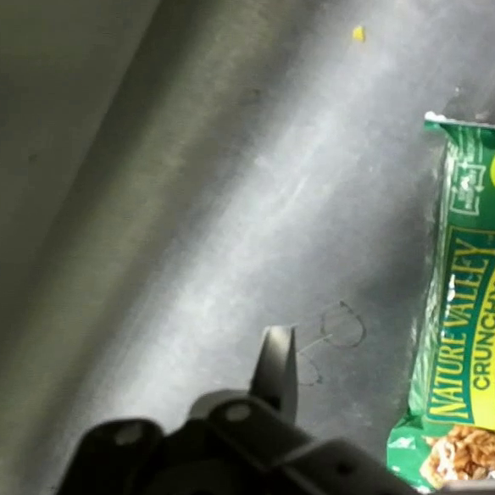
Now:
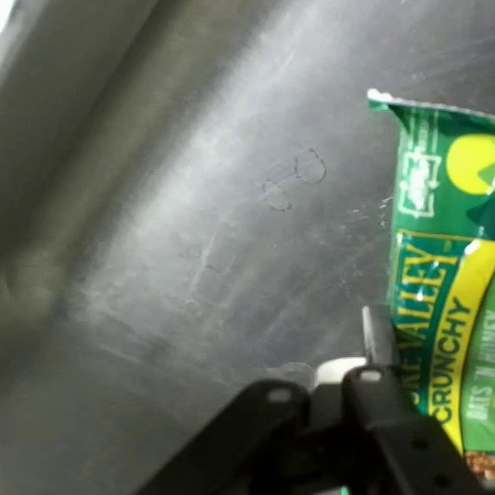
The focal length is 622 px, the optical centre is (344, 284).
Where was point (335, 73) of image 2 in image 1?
[366, 199]
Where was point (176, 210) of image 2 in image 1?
[165, 393]
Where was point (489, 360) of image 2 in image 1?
moved
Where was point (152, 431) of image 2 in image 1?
out of view
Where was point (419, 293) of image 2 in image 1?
moved
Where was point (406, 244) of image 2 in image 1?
moved
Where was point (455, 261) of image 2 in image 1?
moved
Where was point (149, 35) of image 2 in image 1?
[101, 174]
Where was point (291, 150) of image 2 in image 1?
[314, 306]
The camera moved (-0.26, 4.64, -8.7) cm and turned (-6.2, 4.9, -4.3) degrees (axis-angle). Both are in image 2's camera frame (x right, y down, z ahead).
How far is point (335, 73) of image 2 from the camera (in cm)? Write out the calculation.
In image 1: (366, 199)
Lens distortion: small
Corrected for the turn = (366, 199) rotated by (6.2, -4.9, 4.3) degrees = (322, 129)
Shift in y = 129 - 73 = 56 px
Pixels from centre = 129 - 284 = -155 px
Depth = (focal length · move down - pixels from centre · move ahead) / shift = (622 · 4.64 - (-155) · (-8.7)) / 56 = (2886.08 - 1348.5) / 56 = 1537.58 / 56 = 27.5 cm
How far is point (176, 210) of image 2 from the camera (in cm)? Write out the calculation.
In image 1: (165, 393)
Lens distortion: small
Corrected for the turn = (165, 393) rotated by (6.2, -4.9, 4.3) degrees = (103, 311)
Shift in y = 311 - 210 = 101 px
Pixels from centre = 311 - 284 = 27 px
Depth = (focal length · move down - pixels from centre · move ahead) / shift = (622 · 4.64 - 27 · (-8.7)) / 101 = (2886.08 - (-234.9)) / 101 = 3120.98 / 101 = 30.9 cm
